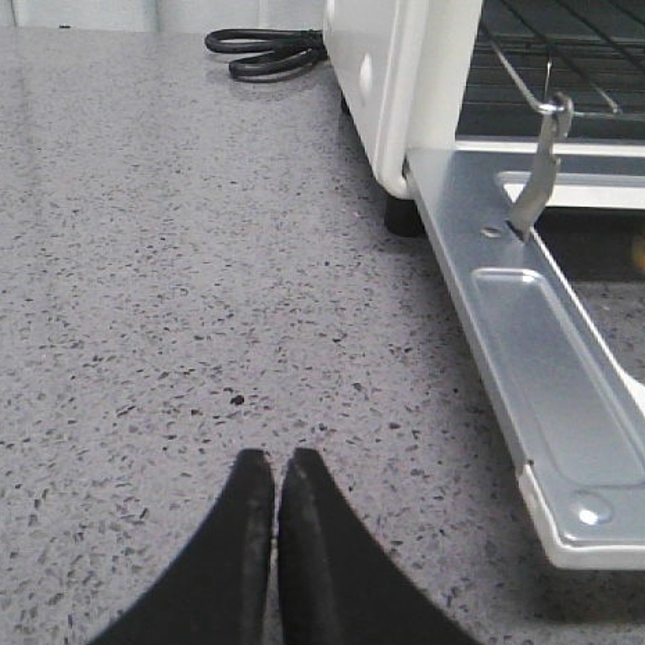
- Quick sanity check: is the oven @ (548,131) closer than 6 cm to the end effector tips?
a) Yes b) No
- b
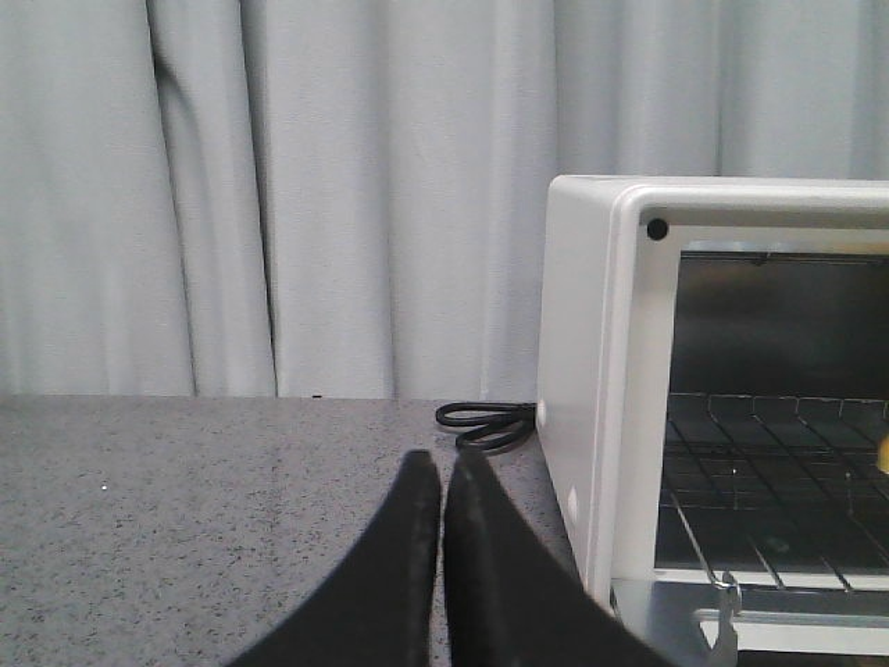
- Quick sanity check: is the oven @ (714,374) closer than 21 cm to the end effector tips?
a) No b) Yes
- a
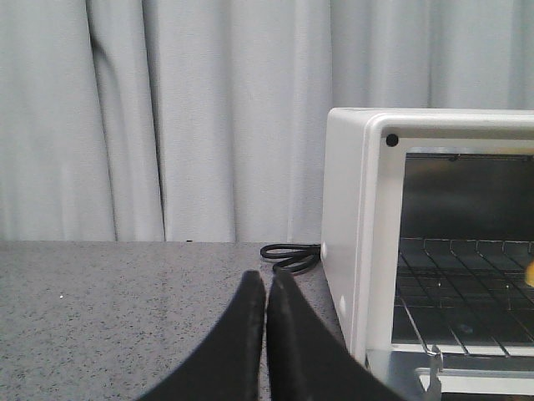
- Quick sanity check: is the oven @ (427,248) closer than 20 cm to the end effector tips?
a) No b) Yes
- a
